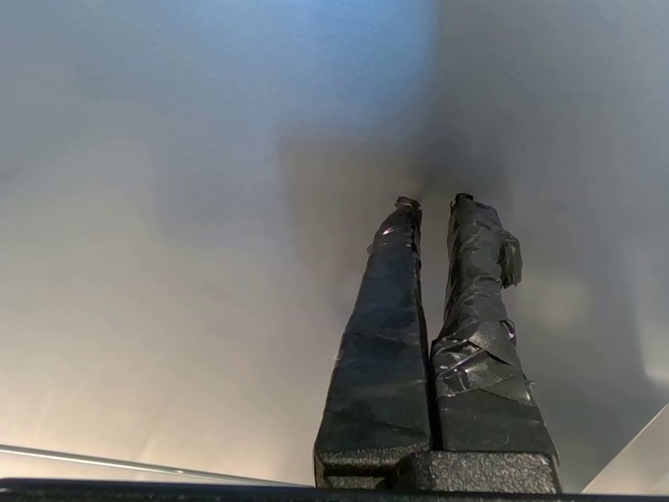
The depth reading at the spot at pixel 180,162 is 13.6 centimetres.
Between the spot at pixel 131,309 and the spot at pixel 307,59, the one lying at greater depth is the spot at pixel 131,309.
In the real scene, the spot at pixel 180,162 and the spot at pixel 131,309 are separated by 8.6 centimetres, point to point.
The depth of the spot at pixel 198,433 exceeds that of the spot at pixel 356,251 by 13.3 centimetres.
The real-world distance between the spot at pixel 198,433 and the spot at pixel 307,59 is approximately 24.6 centimetres.
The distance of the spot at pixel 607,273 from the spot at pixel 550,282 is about 1.7 centimetres.
